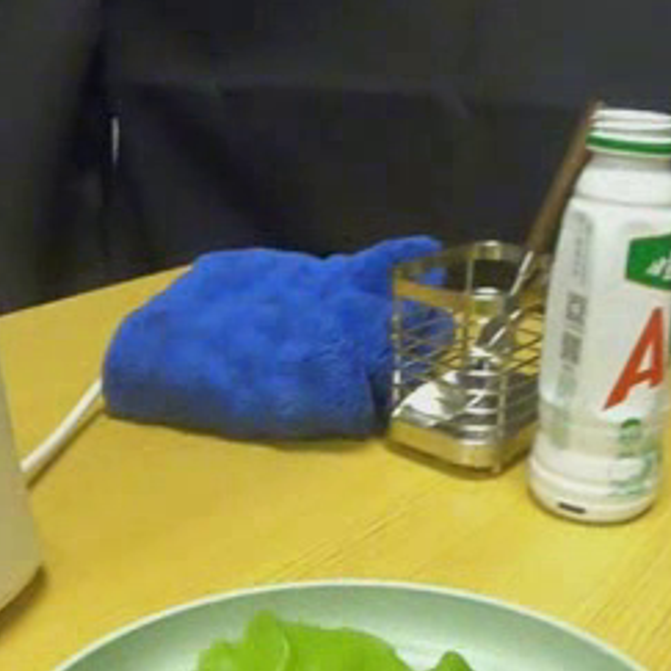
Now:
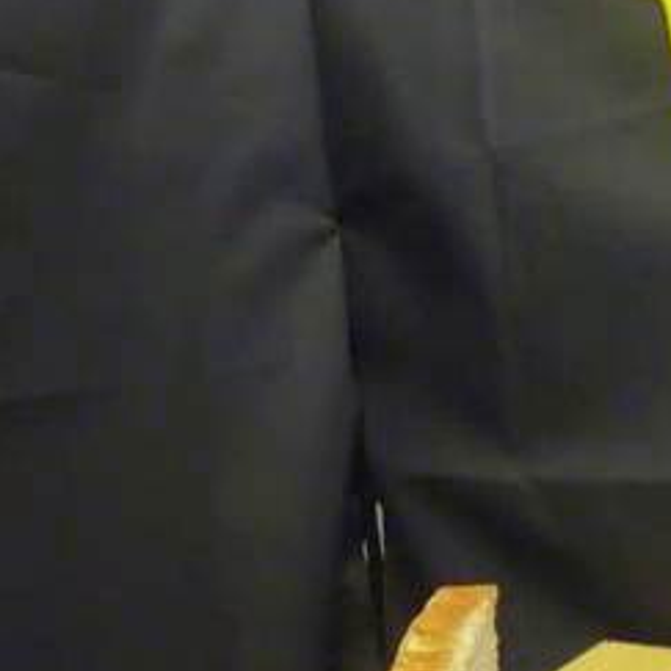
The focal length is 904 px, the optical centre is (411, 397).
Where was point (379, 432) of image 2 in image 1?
[115, 49]
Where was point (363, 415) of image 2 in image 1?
[104, 35]
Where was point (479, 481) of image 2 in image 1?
[180, 89]
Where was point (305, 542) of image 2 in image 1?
[22, 155]
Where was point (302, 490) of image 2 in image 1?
[26, 106]
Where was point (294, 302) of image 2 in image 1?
out of view
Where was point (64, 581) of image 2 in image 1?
out of view
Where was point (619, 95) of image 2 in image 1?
out of view
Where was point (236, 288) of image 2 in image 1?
out of view
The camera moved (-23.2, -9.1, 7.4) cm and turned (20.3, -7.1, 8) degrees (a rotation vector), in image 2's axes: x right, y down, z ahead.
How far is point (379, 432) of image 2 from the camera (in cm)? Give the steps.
Match in image 1: (115, 49)
Lens distortion: too large to triangulate
Estimated depth ~ 106.7 cm
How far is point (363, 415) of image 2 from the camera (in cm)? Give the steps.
Match in image 1: (104, 35)
Lens distortion: too large to triangulate
Estimated depth ~ 109.4 cm
